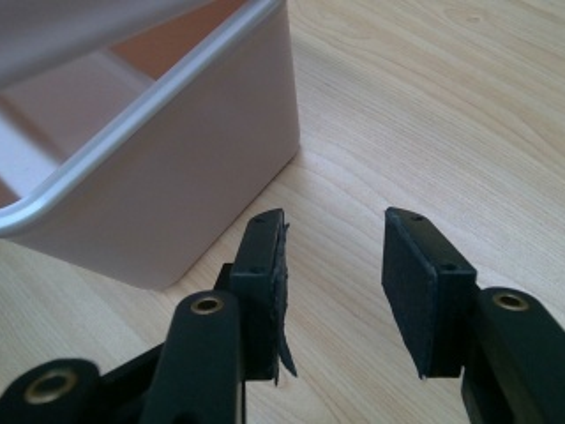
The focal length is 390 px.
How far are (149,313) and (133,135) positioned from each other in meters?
0.14

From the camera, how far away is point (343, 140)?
27.0 centimetres

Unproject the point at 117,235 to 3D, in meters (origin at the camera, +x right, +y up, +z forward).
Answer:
(-0.072, -0.010, 0.171)

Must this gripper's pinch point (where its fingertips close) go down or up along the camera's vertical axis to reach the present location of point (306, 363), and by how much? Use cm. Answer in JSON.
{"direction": "down", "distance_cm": 7.9}

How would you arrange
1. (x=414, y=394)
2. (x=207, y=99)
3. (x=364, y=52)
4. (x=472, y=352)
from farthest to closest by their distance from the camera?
1. (x=364, y=52)
2. (x=414, y=394)
3. (x=207, y=99)
4. (x=472, y=352)

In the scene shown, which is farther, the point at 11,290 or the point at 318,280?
the point at 11,290

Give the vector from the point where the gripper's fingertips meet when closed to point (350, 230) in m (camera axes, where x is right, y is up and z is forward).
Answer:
(0.029, -0.005, 0.132)

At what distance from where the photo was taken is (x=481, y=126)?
0.858 ft

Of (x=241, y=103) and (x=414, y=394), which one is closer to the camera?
(x=241, y=103)

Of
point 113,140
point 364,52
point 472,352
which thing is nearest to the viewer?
point 472,352

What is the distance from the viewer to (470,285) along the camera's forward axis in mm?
69

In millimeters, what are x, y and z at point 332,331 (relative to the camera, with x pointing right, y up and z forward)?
(29, -69, 222)

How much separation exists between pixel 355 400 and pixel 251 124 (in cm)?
15.8

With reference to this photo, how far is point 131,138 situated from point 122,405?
0.10 m

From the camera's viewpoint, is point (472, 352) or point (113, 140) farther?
point (113, 140)

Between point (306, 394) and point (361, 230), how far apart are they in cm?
10.2

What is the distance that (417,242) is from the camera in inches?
3.16

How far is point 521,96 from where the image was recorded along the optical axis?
26.7cm

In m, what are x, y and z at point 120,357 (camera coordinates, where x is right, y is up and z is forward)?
(-0.095, -0.086, 0.232)

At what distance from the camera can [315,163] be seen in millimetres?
266

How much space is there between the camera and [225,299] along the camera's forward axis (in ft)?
0.23

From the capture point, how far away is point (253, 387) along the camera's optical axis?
21.6 centimetres

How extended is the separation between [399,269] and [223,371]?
4.9cm

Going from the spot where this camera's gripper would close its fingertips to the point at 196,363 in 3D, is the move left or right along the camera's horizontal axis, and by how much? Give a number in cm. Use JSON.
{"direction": "left", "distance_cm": 2.7}

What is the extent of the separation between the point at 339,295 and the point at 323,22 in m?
0.23

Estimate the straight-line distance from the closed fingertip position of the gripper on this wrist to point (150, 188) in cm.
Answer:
9.1

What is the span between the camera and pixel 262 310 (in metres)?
0.07
